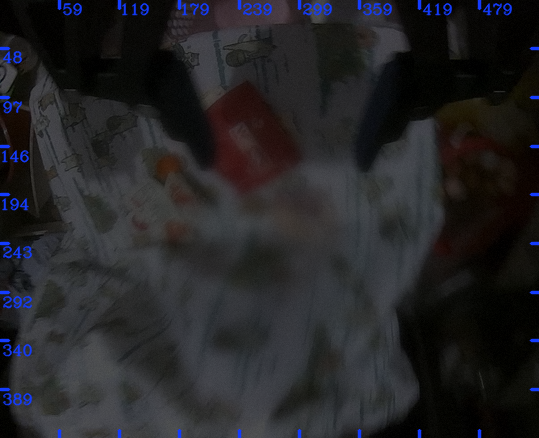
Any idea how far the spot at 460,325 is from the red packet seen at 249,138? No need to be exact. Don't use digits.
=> Forty-one centimetres
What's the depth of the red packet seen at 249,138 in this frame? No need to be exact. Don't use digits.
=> Twenty-nine centimetres
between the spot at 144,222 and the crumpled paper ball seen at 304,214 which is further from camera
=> The spot at 144,222
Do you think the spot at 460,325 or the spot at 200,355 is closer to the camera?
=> The spot at 200,355
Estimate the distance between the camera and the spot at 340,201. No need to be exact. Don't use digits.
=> Thirty-three centimetres
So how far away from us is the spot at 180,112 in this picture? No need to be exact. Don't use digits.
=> Eight centimetres
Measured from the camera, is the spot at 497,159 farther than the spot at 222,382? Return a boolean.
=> True
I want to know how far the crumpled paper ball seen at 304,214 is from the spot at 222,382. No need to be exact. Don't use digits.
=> Nineteen centimetres
